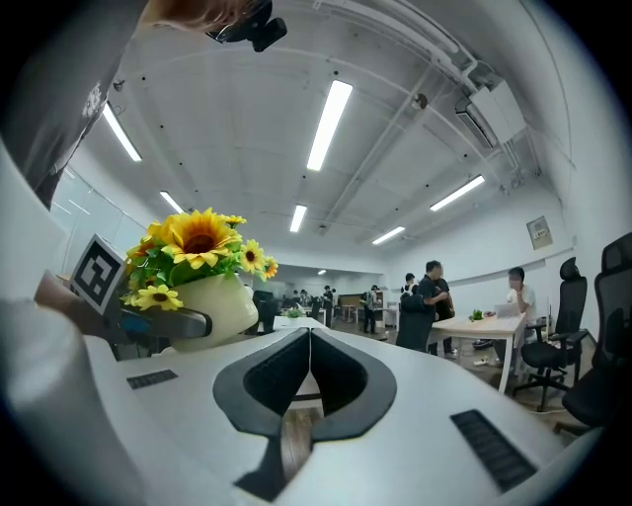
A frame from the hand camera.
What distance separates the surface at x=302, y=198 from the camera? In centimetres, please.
386.7
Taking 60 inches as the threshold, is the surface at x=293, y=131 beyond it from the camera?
Yep
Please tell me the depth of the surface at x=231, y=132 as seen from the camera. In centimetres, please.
203.9
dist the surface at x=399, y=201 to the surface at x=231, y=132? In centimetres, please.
404.5
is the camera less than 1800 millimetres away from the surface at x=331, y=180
Nope
